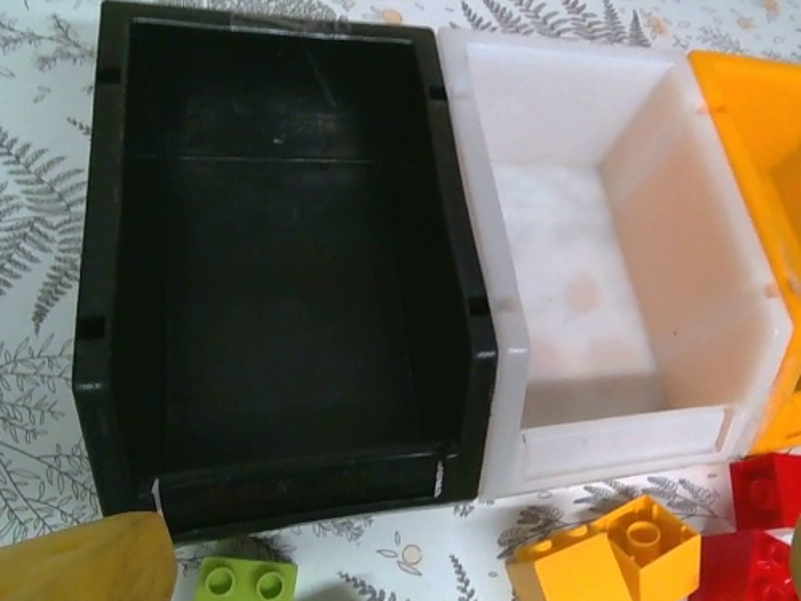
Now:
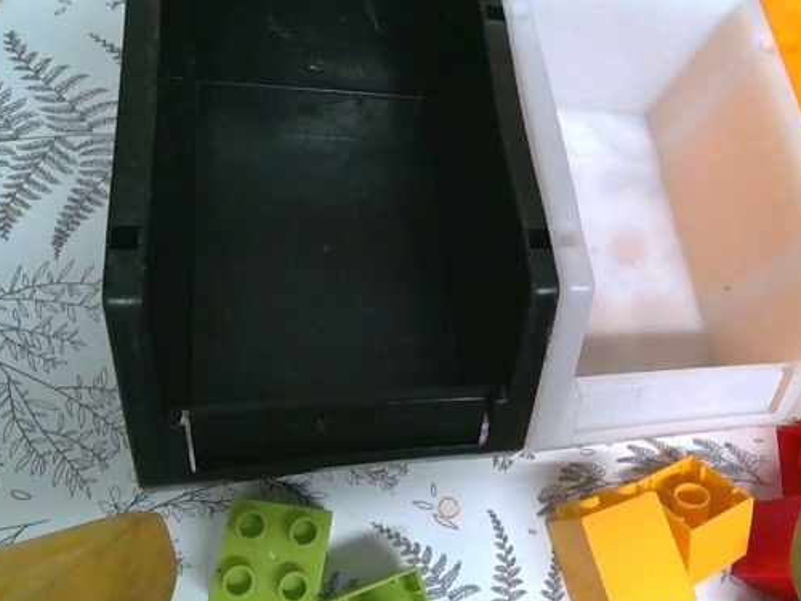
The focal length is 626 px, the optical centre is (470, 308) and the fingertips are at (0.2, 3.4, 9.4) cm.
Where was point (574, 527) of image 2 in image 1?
[529, 569]
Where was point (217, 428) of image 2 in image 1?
[185, 495]
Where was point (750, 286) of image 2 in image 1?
[693, 331]
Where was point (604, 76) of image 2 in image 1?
[553, 134]
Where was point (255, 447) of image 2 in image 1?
[223, 509]
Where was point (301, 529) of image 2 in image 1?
[268, 584]
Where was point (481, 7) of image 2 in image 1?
[424, 88]
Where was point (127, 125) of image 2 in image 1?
[94, 219]
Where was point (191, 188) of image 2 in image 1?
[162, 260]
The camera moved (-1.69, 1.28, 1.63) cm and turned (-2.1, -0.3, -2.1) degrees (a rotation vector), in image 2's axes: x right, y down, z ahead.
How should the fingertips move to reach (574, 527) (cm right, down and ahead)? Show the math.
Match in image 1: (529, 569)
Lens distortion: small
Corrected for the turn = (529, 569) rotated by (2.1, 0.3, 2.1) degrees = (522, 545)
Parallax in x = 522 - 574 = -52 px
Pixels from centre = 522 - 470 = 52 px
Depth = (focal length · move right - pixels from centre · move ahead) / parallax = (626 · (-1.69) - 52 · 1.63) / (-52) = (-1057.94 - 84.76) / (-52) = -1142.7 / (-52) = 22.0 cm
Right of the camera = (x - centre x) · depth / focal length = (574 - 470) · 22.0 / 626 = 3.7 cm
Down from the camera = (y - centre y) · depth / focal length = (527 - 308) · 22.0 / 626 = 7.7 cm
Offset = (right, down, depth) - fingertips = (3.7, 7.7, 22.0) - (0.2, 3.4, 9.4) = (3.5, 4.3, 12.6) cm
Between the fingers? no
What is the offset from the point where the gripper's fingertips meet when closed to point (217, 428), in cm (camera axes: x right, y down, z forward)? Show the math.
Match in image 1: (185, 495)
Lens distortion: small
Corrected for the turn = (185, 495) rotated by (2.1, 0.3, 2.1) degrees = (186, 460)
Parallax in y = 460 - 428 = 32 px
Pixels from centre = 460 - 308 = 152 px
Depth = (focal length · move down - pixels from centre · move ahead) / parallax = (626 · 1.28 - 152 · 1.63) / 32 = (801.28 - 247.76) / 32 = 553.52 / 32 = 17.3 cm
Right of the camera = (x - centre x) · depth / focal length = (217 - 470) · 17.3 / 626 = -7.0 cm
Down from the camera = (y - centre y) · depth / focal length = (428 - 308) · 17.3 / 626 = 3.3 cm
Offset = (right, down, depth) - fingertips = (-7.0, 3.3, 17.3) - (0.2, 3.4, 9.4) = (-7.2, -0.1, 7.9) cm
Between the fingers? no
